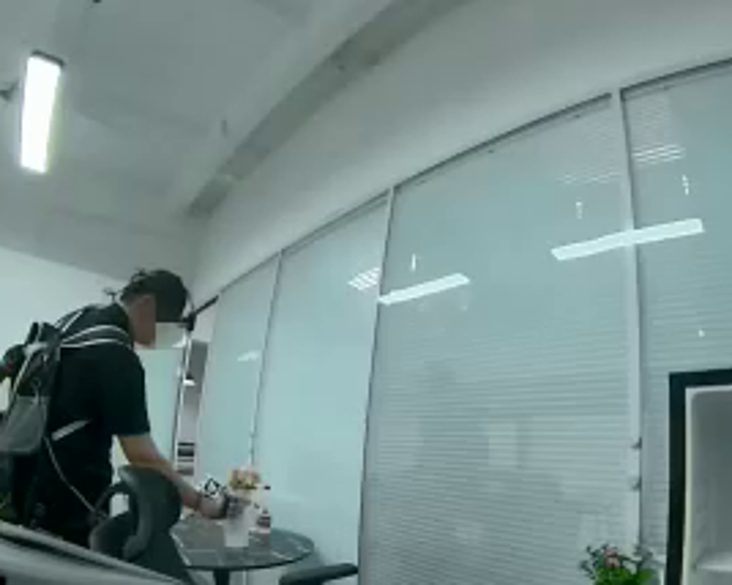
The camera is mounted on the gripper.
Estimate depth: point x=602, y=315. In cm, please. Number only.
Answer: 101.1
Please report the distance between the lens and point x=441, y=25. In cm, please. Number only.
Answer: 238.3
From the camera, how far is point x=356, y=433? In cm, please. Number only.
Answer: 167.9
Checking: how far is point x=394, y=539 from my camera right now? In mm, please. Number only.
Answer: 1323
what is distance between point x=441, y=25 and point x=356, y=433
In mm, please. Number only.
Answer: 2339
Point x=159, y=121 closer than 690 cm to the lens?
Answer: yes
